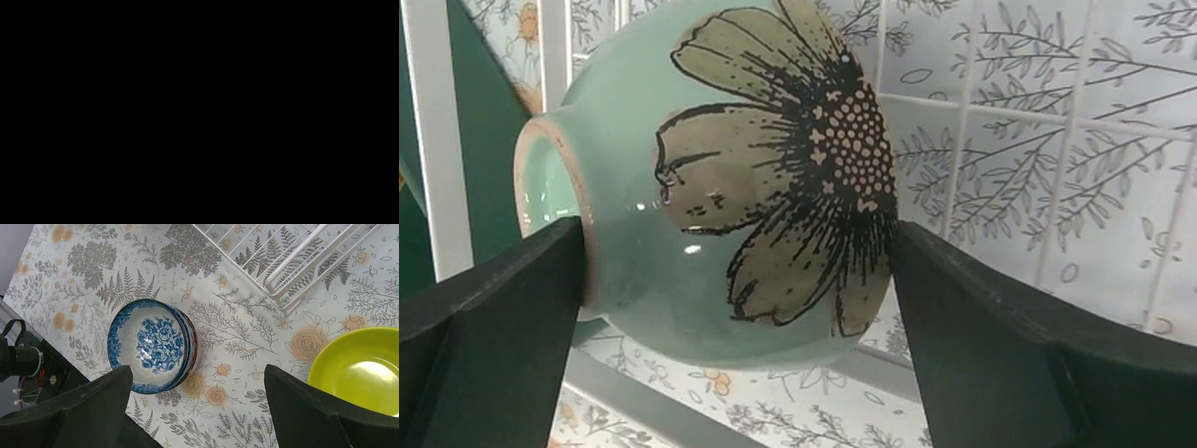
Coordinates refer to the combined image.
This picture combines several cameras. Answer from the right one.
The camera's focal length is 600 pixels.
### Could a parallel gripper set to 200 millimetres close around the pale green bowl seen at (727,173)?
Yes

